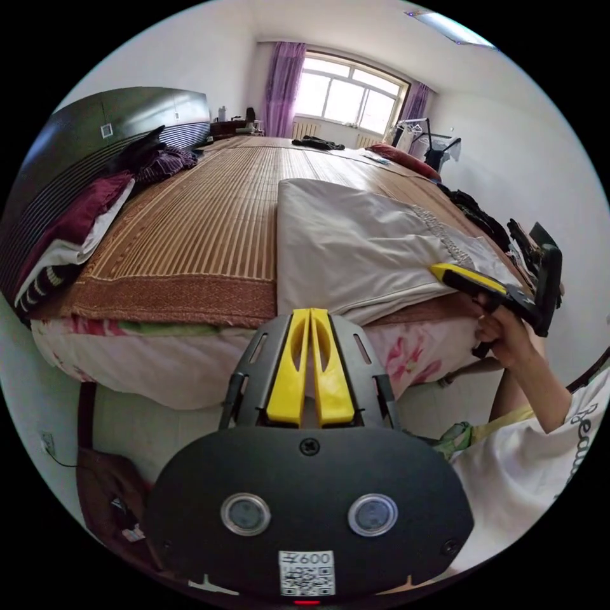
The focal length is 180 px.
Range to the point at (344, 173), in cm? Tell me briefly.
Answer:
Looks like 83 centimeters.
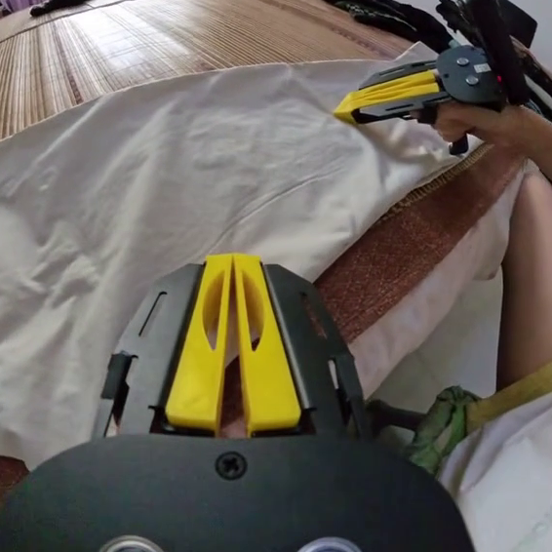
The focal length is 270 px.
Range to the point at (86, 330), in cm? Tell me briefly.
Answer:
Looks like 21 centimeters.
